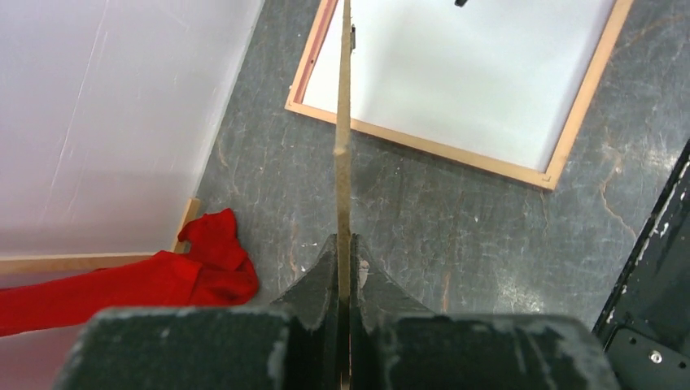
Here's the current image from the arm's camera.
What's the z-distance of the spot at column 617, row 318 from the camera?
37.4 centimeters, roughly.
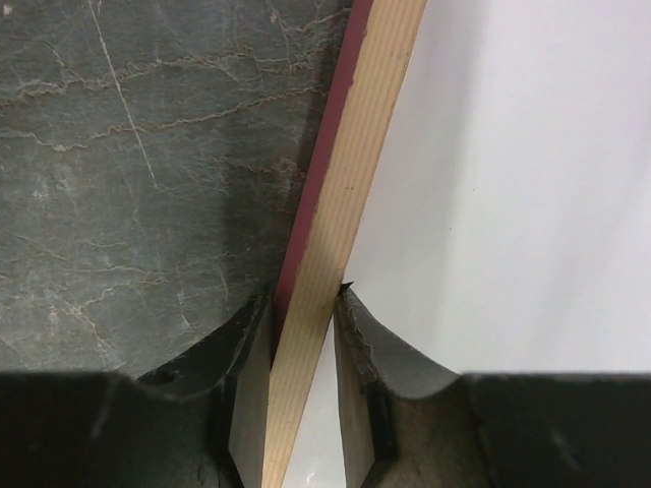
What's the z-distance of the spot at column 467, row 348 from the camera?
18.5 centimeters, roughly.
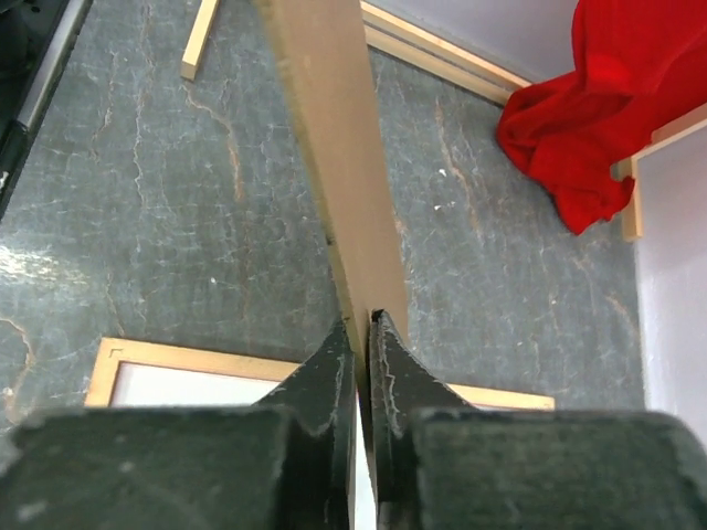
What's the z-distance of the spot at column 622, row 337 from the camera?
59.6 centimeters, roughly.
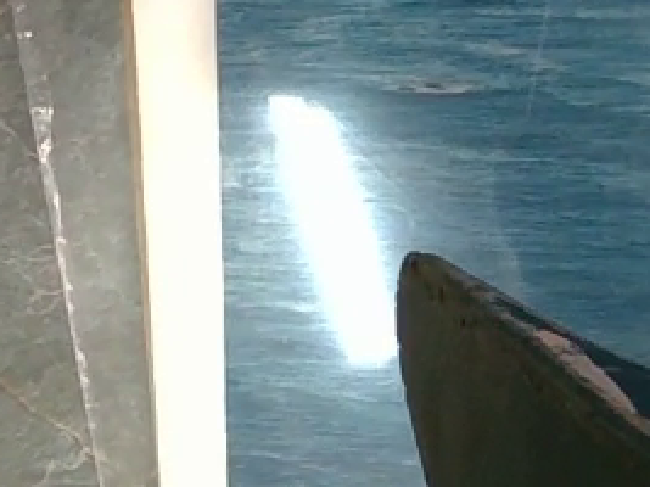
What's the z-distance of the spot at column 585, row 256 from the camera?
22.1 centimeters, roughly.
